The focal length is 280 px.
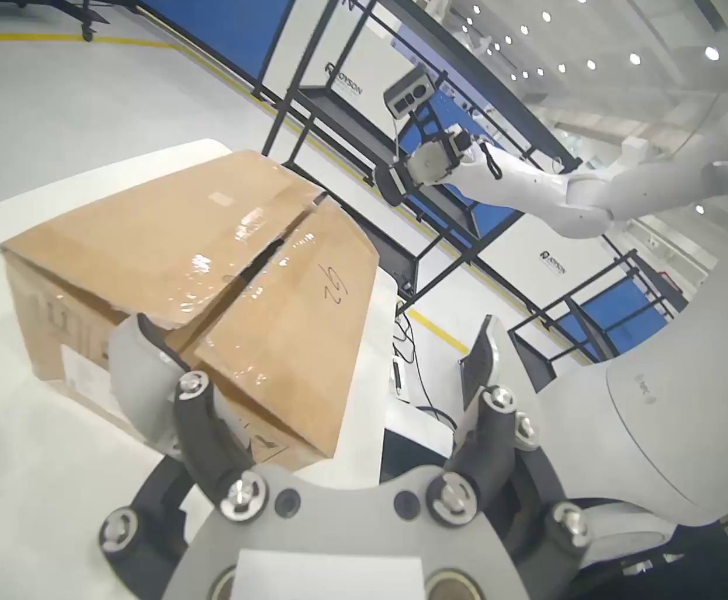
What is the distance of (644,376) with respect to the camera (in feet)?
1.001

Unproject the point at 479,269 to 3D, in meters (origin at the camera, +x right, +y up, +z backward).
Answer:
(1.378, 0.357, -3.397)

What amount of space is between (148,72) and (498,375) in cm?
329.9

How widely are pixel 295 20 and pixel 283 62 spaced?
32.2cm

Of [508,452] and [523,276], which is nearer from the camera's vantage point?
[508,452]

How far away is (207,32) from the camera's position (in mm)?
2257

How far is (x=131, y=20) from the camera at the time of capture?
261.5 cm

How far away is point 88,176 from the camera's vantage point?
0.397 metres

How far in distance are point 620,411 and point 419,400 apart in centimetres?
134.7

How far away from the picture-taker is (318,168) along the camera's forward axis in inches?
111.00

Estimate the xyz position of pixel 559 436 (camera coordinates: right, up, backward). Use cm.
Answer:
(25.4, -17.6, -35.8)

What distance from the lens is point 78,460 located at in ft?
0.678

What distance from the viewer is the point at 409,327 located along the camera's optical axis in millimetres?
1966

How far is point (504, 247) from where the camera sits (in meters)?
3.194

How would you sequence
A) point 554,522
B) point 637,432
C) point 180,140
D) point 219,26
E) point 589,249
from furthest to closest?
point 589,249 > point 219,26 > point 180,140 > point 637,432 > point 554,522

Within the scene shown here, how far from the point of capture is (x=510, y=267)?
331.1cm

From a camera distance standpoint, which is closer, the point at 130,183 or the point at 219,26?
the point at 130,183

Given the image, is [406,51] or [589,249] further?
[589,249]

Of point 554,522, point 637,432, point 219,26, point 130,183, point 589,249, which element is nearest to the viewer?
point 554,522

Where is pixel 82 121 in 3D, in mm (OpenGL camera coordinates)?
(-1530, 983, -1332)

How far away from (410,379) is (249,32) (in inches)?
120.97

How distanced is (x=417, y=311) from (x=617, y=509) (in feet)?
6.173

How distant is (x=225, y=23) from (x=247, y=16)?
217 millimetres
